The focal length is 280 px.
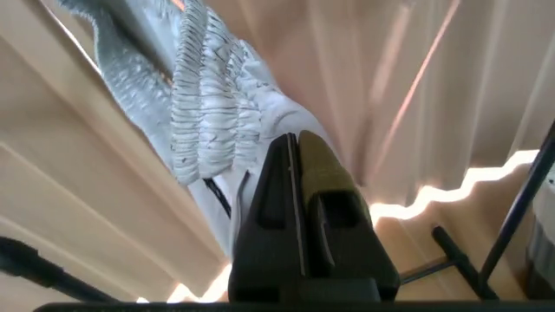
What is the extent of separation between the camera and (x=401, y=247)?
92.9 cm

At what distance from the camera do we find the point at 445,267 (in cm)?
85.2

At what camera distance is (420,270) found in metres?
0.869

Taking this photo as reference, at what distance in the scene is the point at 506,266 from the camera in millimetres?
806

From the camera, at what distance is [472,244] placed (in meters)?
0.861

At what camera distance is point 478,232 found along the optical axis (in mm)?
877

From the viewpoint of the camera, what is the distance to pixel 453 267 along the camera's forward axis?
84.4cm

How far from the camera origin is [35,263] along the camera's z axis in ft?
1.097

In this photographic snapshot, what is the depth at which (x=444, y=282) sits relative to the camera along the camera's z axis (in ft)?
2.718
